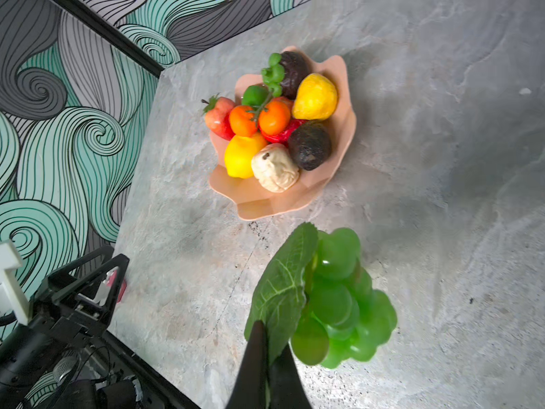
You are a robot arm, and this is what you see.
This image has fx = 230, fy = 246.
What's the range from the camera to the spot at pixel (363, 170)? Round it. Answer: 32 cm
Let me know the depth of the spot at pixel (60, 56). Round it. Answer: 56 cm
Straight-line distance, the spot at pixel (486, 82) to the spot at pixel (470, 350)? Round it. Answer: 27 cm
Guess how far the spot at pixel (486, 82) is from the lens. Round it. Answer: 27 cm
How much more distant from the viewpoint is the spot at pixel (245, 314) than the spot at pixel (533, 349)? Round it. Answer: 16 cm
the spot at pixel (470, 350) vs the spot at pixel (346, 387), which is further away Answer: the spot at pixel (346, 387)
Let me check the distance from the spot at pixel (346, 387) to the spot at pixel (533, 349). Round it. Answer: 18 cm
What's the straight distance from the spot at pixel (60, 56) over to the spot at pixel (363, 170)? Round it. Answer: 76 cm
